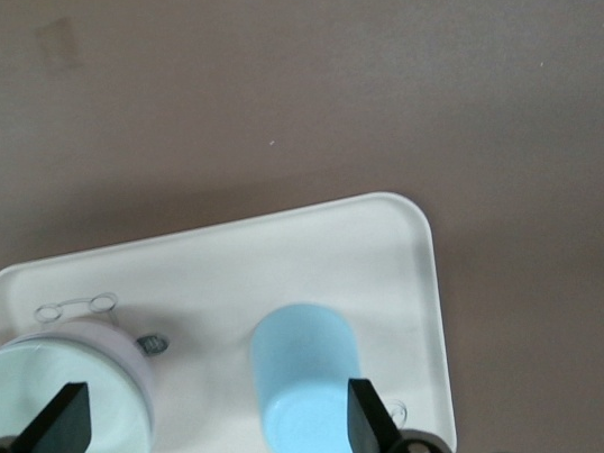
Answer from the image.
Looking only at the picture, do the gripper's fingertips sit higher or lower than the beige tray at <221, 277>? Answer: lower
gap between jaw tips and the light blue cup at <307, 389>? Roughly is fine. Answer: ~0.07 metres
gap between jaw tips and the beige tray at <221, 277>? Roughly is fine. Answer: ~0.13 metres
